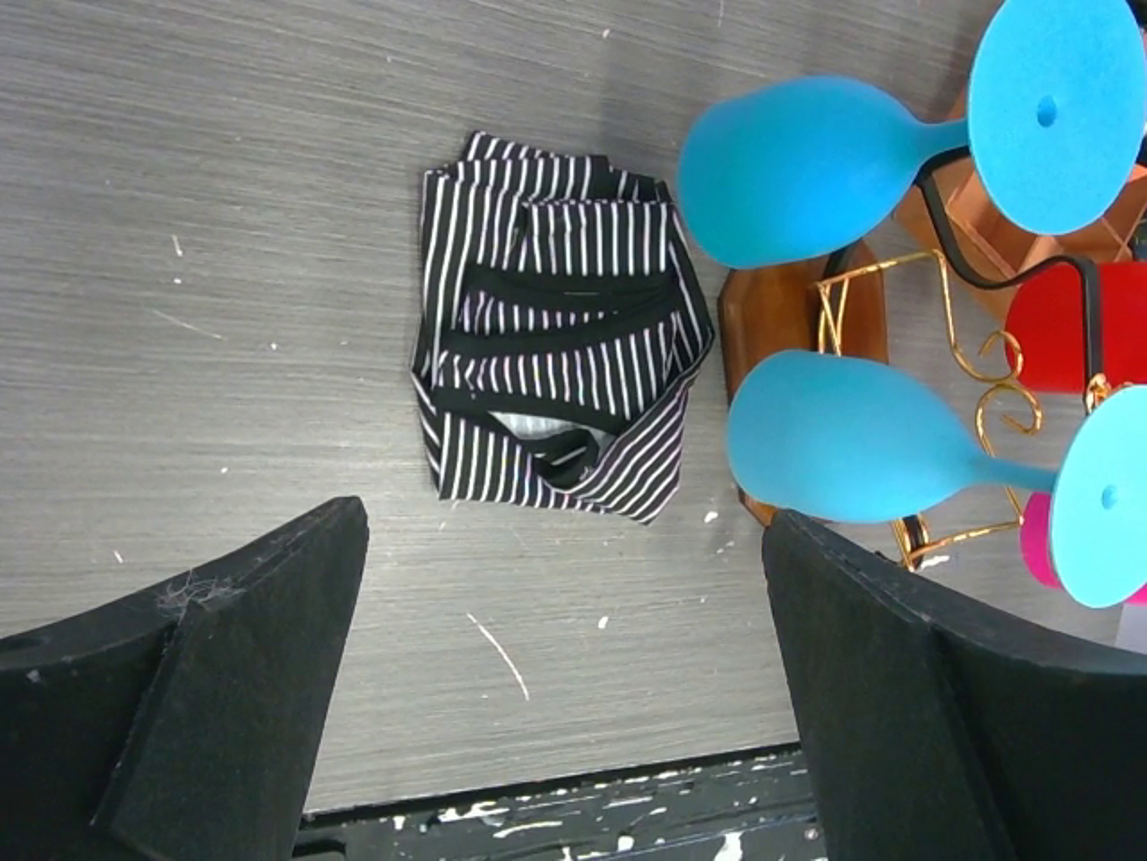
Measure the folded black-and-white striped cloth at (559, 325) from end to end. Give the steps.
Physical span ≈ 21.3 cm
Opposite edges: (538, 509), (579, 154)
Span in pixels = √((579 − 538)² + (509 − 154)²) = 357 px
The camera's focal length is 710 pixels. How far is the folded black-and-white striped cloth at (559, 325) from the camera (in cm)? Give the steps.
Distance from the camera = focal length × physical span ÷ span in pixels = 710 × 21.3 ÷ 357 = 42.4 cm
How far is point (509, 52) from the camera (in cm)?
40.0
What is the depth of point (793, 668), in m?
0.131
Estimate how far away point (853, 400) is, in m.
0.307
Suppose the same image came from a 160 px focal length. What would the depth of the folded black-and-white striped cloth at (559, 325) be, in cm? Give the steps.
Distance from the camera = focal length × physical span ÷ span in pixels = 160 × 21.3 ÷ 357 = 9.5 cm
